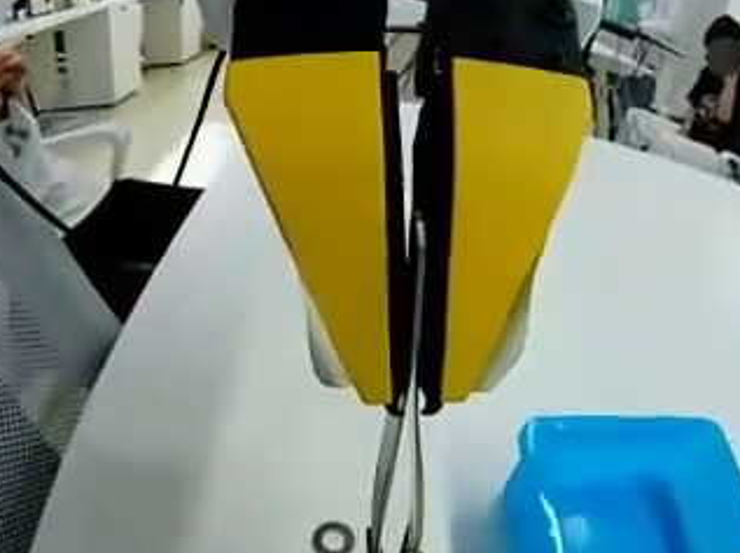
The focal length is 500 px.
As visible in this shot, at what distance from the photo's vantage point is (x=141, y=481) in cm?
21.2

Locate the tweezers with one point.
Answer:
(395, 474)

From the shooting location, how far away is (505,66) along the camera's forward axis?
0.065 meters

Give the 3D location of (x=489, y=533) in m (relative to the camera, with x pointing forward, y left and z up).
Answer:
(0.209, -0.056, -0.122)

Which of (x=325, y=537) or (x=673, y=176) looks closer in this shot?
(x=325, y=537)

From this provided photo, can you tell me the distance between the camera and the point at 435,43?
0.070 m

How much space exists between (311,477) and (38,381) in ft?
0.554

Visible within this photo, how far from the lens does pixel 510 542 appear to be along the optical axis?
20.3 centimetres

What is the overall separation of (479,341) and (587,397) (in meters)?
0.260

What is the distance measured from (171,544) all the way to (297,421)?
0.095 m

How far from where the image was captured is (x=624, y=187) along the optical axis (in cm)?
57.1

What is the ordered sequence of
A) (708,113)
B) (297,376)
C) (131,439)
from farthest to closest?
(708,113) → (297,376) → (131,439)

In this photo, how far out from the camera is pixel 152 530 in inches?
7.59

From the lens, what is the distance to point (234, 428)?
245mm

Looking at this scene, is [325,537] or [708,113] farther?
[708,113]

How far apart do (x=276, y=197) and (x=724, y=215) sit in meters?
0.731

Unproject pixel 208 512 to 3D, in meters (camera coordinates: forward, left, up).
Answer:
(0.205, 0.078, -0.108)

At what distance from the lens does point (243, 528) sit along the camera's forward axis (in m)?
0.201
